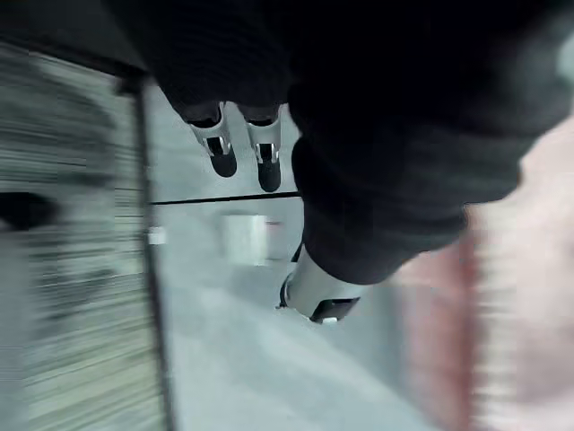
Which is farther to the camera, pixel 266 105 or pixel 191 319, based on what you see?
pixel 191 319

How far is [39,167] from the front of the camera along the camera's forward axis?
541mm

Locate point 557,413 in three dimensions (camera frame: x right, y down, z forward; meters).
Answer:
(0.224, 0.160, 0.226)

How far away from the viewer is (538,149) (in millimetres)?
223

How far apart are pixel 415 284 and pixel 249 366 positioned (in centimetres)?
37.0

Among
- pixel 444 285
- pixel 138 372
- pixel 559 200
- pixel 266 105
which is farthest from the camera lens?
pixel 138 372

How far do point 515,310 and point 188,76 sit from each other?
0.30 meters

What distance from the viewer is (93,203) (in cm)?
60.8

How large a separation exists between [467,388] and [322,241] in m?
0.30

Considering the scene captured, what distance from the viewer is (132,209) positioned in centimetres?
66.2

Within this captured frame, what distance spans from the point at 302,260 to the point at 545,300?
237 mm

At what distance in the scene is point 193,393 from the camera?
0.69 m

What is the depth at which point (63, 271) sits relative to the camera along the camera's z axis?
575 mm

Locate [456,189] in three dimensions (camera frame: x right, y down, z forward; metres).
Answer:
(0.032, -0.007, 0.054)

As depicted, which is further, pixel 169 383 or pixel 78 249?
pixel 169 383

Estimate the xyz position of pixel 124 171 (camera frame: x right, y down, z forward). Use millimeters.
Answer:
(-406, -129, 648)

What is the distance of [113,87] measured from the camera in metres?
0.63

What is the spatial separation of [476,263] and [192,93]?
0.28 m

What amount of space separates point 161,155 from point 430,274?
66.7cm

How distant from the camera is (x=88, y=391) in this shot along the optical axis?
61.5cm

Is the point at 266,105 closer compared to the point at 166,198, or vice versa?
the point at 266,105

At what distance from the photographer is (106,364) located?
2.091 ft

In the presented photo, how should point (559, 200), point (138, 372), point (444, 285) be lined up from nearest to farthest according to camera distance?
point (559, 200)
point (444, 285)
point (138, 372)
